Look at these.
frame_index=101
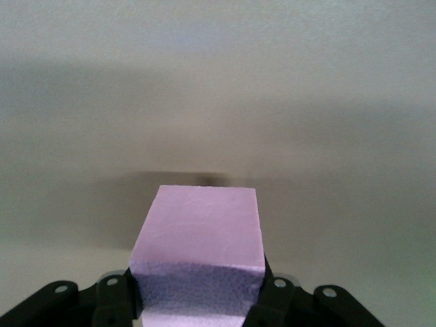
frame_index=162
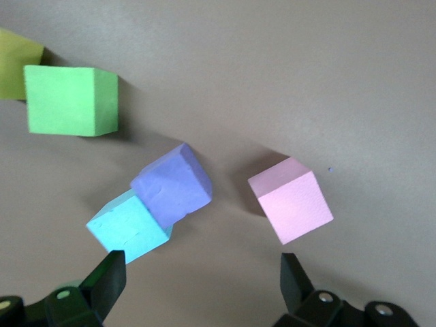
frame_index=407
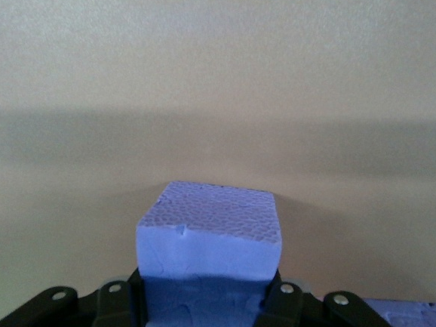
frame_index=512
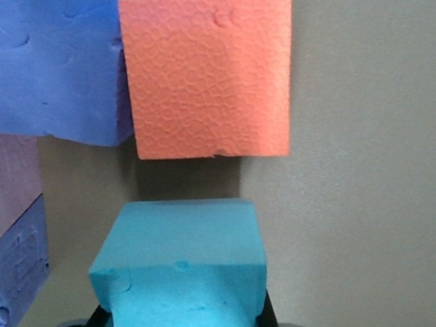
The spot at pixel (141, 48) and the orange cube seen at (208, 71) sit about 2.5 cm from each other.
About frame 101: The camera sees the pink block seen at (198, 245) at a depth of 11.8 cm.
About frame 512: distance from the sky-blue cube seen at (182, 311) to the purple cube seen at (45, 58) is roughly 10.6 cm
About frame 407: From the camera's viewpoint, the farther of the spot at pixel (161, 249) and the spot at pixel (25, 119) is the spot at pixel (25, 119).
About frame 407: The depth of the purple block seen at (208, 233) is 11.5 cm.
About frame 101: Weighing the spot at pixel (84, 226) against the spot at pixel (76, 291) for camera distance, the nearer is the spot at pixel (76, 291).
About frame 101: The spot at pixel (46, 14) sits 15.1 cm from the camera.
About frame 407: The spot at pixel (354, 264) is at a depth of 17.5 cm.
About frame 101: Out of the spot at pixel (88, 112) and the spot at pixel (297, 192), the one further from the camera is the spot at pixel (297, 192).
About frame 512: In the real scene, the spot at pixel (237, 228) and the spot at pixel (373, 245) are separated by 11.5 cm, point to point.
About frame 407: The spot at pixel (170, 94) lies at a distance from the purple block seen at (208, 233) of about 7.8 cm.
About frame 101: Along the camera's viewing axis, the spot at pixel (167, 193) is 15.0 cm out.
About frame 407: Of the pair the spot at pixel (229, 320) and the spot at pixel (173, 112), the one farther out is the spot at pixel (173, 112).
